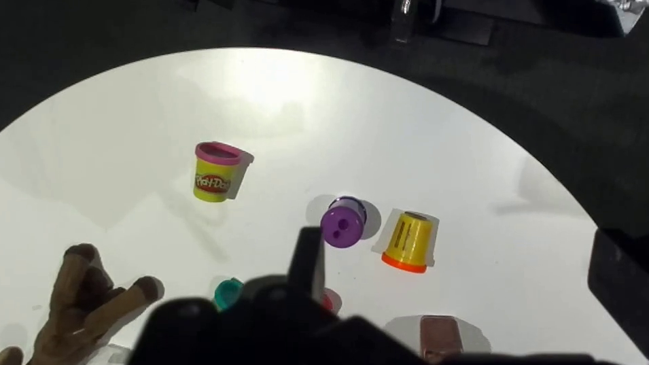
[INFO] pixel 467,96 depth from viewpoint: 51.1 in
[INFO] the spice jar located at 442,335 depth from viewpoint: 20.5 in
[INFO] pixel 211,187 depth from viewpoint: 21.8 in
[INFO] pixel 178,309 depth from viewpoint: 4.3 in
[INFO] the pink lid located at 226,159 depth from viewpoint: 21.3 in
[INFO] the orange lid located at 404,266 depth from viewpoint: 20.9 in
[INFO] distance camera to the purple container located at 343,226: 20.6 in
